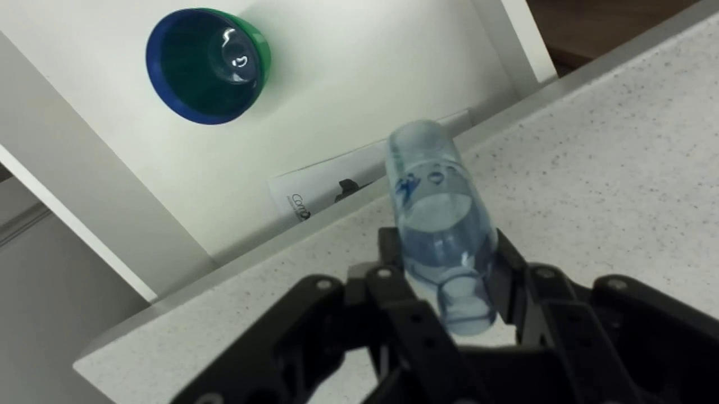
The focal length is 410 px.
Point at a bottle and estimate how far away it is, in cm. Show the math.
Pixel: (435, 197)
Edge pixels: (400, 237), (490, 218)
Size in the image = √((490 - 400)² + (237 - 218)²) = 92 px
Physical size ≈ 3.5 cm
Depth = focal length × physical size / size in the image = 410 × 3.5 / 92 = 15.6 cm
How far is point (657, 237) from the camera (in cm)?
25.3
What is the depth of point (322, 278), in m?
0.121
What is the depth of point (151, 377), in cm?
33.1
